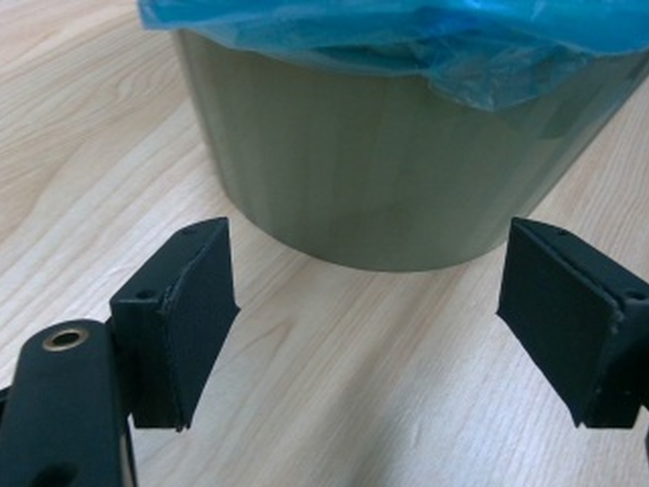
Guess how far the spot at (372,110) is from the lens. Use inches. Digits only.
3.8
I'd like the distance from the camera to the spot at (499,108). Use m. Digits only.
0.097
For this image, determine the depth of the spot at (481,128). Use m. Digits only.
0.098
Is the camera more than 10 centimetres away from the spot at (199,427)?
Yes.
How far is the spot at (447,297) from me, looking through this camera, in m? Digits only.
0.170
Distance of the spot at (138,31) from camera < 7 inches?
No.
